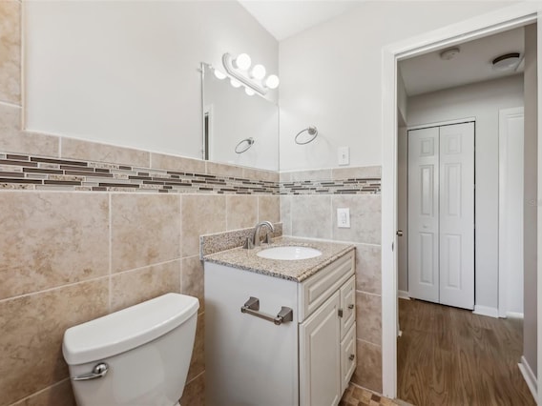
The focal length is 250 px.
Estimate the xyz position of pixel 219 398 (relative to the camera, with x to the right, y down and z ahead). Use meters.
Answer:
(-0.25, 0.94, 1.19)

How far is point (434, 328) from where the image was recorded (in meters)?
2.28

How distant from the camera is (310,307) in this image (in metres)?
1.03

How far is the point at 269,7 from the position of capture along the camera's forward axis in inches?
62.0

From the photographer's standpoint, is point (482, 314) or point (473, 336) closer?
point (473, 336)

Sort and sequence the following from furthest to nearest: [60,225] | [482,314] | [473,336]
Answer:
1. [482,314]
2. [473,336]
3. [60,225]

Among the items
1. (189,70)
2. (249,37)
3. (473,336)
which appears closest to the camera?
(189,70)

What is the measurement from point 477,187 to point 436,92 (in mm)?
1088

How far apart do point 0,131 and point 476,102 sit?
3.51 meters

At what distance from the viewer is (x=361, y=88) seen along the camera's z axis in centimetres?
158

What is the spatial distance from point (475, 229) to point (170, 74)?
3.02 metres

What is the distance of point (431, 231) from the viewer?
279 centimetres

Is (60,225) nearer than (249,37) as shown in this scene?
Yes

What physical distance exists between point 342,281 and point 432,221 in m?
1.98

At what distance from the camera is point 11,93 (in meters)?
0.69

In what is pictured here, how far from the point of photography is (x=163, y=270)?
1072 mm

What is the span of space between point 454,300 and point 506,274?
0.51 metres

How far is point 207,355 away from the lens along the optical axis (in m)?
1.23

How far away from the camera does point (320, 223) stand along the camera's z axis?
1.69 meters

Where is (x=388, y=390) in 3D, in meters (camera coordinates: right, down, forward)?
(0.68, 1.08, 1.48)

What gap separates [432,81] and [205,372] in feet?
10.3

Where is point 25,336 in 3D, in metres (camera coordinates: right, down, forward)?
(-0.73, 0.40, 0.71)
